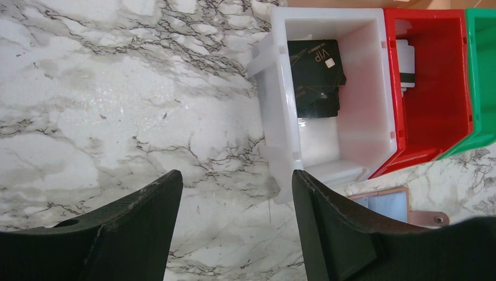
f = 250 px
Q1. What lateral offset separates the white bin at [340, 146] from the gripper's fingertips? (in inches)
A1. Right by 4.8 inches

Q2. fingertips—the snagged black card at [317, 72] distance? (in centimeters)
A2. Approx. 18.0 centimeters

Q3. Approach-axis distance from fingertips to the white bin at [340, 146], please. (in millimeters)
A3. Approx. 120 millimeters

